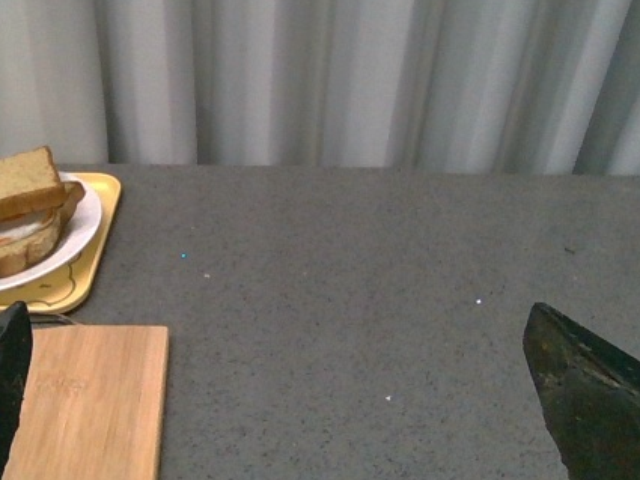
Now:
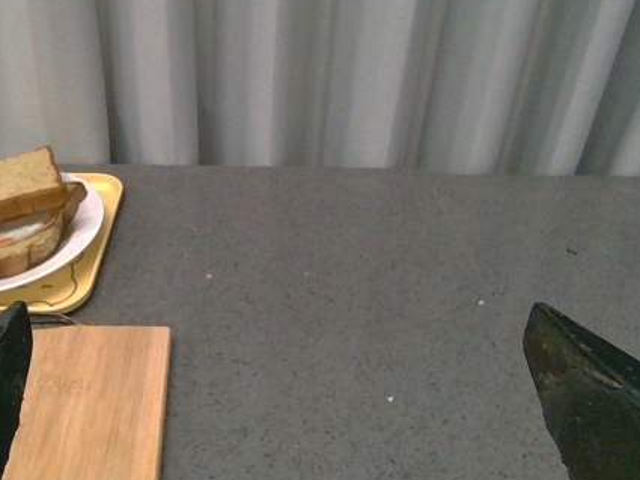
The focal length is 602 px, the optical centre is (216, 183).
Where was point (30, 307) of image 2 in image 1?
[29, 307]
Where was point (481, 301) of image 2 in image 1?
[478, 300]
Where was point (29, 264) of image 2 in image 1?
[27, 263]
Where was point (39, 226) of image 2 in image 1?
[37, 226]
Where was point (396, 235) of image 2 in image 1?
[394, 234]
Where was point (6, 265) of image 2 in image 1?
[4, 265]
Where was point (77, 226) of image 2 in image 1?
[75, 225]
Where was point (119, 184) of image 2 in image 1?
[117, 183]
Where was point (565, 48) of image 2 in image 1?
[563, 47]
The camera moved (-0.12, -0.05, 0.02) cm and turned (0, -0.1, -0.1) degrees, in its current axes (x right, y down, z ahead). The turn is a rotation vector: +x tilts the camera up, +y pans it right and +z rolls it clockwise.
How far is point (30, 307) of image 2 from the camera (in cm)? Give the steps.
Match in image 1: (29, 307)
Lens distortion: small
Corrected for the turn = (29, 307) rotated by (0, 0.1, 0.1) degrees = (30, 307)
Disparity in x = 30 - 30 = 0 px, too small to triangulate
Estimated depth ≈ 50.9 cm
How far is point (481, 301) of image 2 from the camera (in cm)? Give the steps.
Match in image 1: (478, 300)
Lens distortion: small
Corrected for the turn = (478, 300) rotated by (0, 0.1, 0.1) degrees = (479, 301)
Disparity in x = 479 - 481 = -2 px, too small to triangulate
Estimated depth ≈ 52.2 cm
